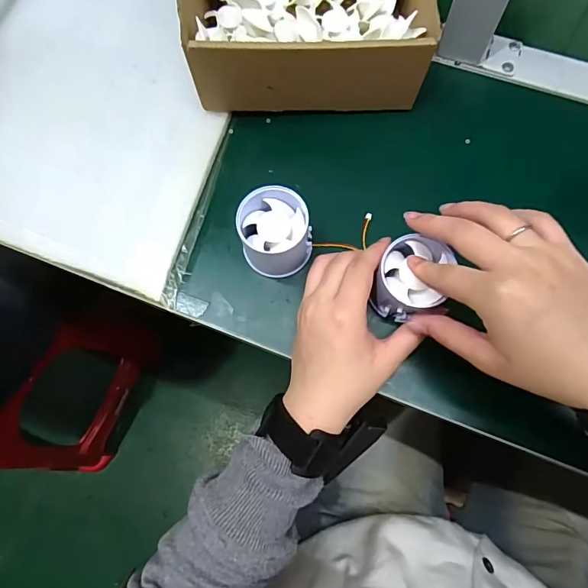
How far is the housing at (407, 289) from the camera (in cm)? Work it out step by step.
Edge pixels: (420, 234), (398, 323)
Physical size ~ 6.6 cm
Size in the image = sqrt((420 - 398)**2 + (323 - 234)**2) = 92 px
Focal length ~ 440 px
Depth = focal length * physical size / size in the image = 440 * 6.6 / 92 = 31.6 cm
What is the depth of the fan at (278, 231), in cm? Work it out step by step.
Edge pixels: (273, 185), (273, 278)
Physical size ~ 7.1 cm
Size in the image = 278 - 185 = 93 px
Depth = focal length * physical size / size in the image = 440 * 7.1 / 93 = 33.6 cm
